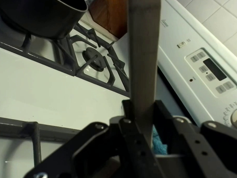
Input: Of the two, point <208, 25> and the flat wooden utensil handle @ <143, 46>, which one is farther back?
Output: Point <208, 25>
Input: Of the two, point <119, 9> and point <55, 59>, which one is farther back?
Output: Point <119, 9>
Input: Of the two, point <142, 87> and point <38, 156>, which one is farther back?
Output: Point <38, 156>
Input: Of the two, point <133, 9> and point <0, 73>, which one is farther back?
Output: Point <0, 73>
